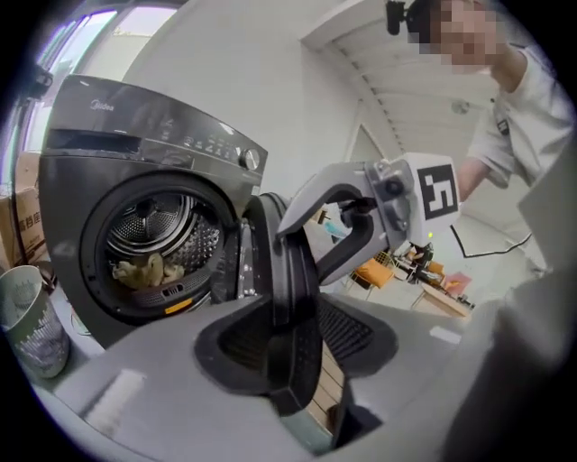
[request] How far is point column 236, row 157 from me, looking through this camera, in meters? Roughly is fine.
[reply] ~0.34 meters.
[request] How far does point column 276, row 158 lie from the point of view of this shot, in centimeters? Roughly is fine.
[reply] ~112 centimeters.
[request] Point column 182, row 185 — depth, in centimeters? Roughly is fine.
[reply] ~24 centimeters.
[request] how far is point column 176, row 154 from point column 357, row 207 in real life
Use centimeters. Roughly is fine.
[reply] ~34 centimeters.
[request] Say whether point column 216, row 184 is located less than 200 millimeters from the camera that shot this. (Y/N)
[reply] N.
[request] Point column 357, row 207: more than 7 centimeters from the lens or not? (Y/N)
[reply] Y.
